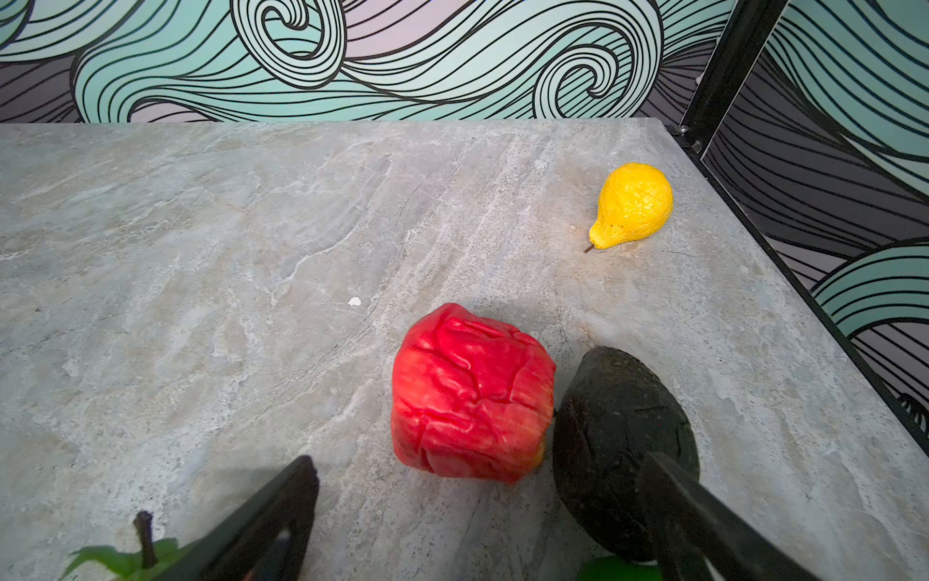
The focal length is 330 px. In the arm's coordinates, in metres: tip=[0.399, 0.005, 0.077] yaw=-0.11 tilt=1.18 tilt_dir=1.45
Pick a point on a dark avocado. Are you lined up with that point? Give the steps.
Dark avocado: pixel (621, 418)
Going straight down, the gripper lands at: (469, 516)
Gap right in the picture ≈ 0.057 m
Gap up in the picture ≈ 0.022 m
Picture right, in the arm's axes = (cos(yaw), sin(yaw)) = (cos(-0.11), sin(-0.11)) = (0.994, -0.110)
Picture up, in the arm's axes = (-sin(yaw), cos(yaw)) = (0.110, 0.994)
Move = gap right × picture right + gap up × picture up = 0.057 × (0.994, -0.110) + 0.022 × (0.110, 0.994) = (0.059, 0.016) m
New position = tip + move = (0.399, 0.005) + (0.059, 0.016) = (0.458, 0.021) m
Length of the move = √(0.059² + 0.016²) = 0.061 m
Lined up (within 0.02 m)? 0.061 ≥ 0.02, so no
